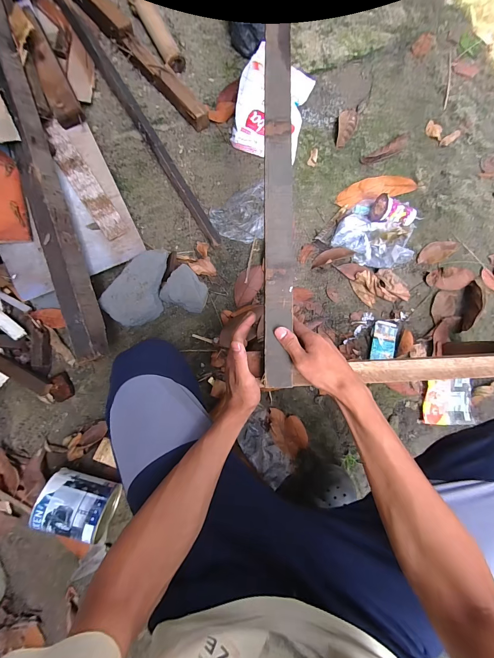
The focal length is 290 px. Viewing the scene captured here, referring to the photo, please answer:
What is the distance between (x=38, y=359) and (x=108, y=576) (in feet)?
1.686

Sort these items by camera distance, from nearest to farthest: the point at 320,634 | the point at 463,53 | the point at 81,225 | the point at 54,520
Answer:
the point at 320,634, the point at 54,520, the point at 81,225, the point at 463,53

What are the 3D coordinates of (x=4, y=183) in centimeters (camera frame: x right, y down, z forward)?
(-50.8, -30.6, 60.5)

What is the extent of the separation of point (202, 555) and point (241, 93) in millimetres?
921

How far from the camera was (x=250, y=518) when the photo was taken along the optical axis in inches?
15.72

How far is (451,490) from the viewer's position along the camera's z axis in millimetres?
384

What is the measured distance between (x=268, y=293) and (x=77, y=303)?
384 millimetres

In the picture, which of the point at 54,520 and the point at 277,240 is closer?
the point at 277,240

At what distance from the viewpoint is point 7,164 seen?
61.1cm

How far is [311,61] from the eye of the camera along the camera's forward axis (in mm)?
801

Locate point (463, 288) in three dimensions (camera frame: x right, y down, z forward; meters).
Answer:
(0.567, -0.106, 0.756)

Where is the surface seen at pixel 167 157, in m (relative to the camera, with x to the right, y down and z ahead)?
(-0.196, -0.424, 0.713)

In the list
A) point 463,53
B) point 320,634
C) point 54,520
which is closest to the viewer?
point 320,634

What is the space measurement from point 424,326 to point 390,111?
23.83 inches

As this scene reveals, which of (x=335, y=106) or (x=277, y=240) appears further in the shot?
(x=335, y=106)

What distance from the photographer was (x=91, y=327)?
569 mm

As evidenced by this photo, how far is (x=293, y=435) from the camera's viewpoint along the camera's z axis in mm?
692

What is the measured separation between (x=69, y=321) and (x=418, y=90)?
1080 millimetres

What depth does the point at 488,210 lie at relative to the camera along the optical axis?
774mm

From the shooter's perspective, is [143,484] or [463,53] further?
[463,53]

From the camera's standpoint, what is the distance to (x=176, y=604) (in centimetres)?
34.6

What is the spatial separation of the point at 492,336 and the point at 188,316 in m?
0.782

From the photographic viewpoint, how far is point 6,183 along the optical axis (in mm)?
607
